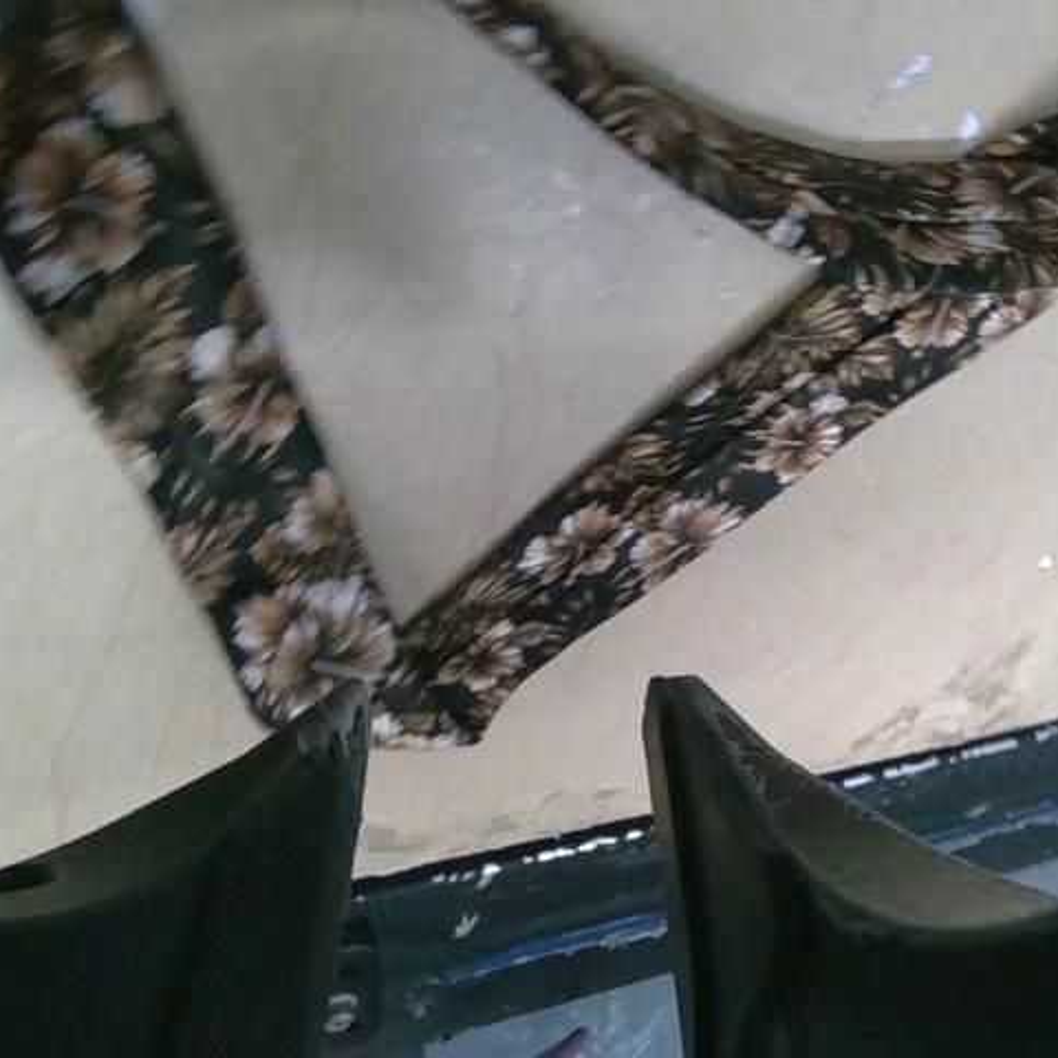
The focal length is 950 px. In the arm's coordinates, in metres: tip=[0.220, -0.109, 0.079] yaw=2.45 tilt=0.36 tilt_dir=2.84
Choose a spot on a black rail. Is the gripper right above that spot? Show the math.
Black rail: pixel (995, 794)
Going straight down, the gripper lands at: (425, 451)
Error right in the picture ≈ 0.229 m
Error up in the picture ≈ -0.231 m
Picture right, in the arm's axes = (cos(yaw), sin(yaw)) = (cos(2.45), sin(2.45)) = (-0.770, 0.638)
Picture up, in the arm's axes = (-sin(yaw), cos(yaw)) = (-0.638, -0.770)
Move = error right * picture right + error up * picture up = 0.229 * (-0.770, 0.638) + (-0.231) * (-0.638, -0.770) = (-0.029, 0.324) m
Goal = tip + move = (0.220, -0.109) + (-0.029, 0.324) = (0.191, 0.215) m
Distance to move = sqrt((-0.029)^2 + 0.324^2) = 0.325 m
Lined up (within 0.02 m)? 0.325 >= 0.02, so no
